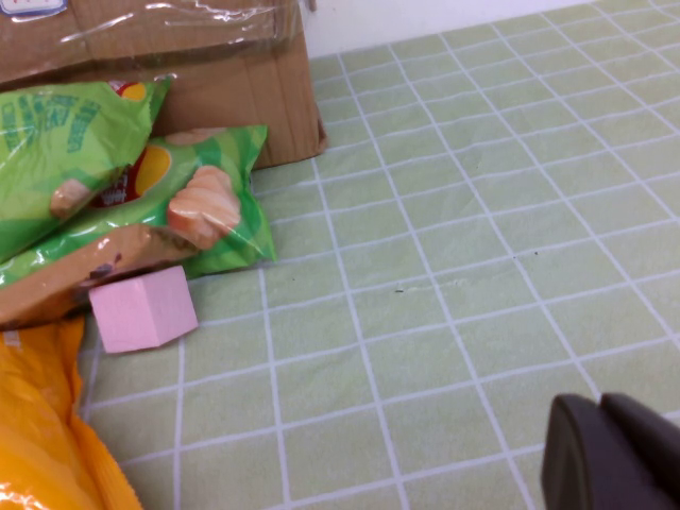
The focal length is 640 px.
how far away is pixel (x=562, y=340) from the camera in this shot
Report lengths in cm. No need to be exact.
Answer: 33 cm
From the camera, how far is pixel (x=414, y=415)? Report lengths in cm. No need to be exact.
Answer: 30 cm
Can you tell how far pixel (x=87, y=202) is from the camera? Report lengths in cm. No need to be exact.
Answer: 33 cm
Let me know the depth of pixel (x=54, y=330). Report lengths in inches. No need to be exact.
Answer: 14 in
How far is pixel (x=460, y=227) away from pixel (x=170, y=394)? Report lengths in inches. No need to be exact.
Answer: 8 in
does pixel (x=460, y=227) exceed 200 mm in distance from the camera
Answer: Yes
